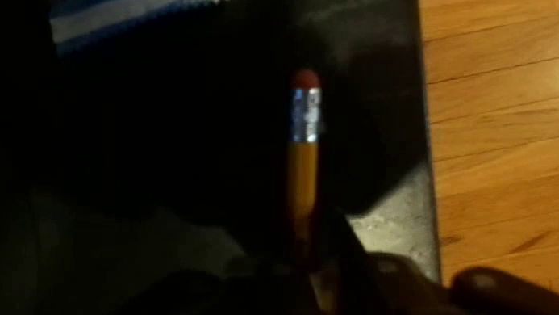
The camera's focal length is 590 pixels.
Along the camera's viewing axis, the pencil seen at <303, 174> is 159 millimeters out.
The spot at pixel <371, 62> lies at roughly 164 millimeters from the camera.
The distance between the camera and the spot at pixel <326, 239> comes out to 162 millimeters.
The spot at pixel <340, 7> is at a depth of 159 millimeters.
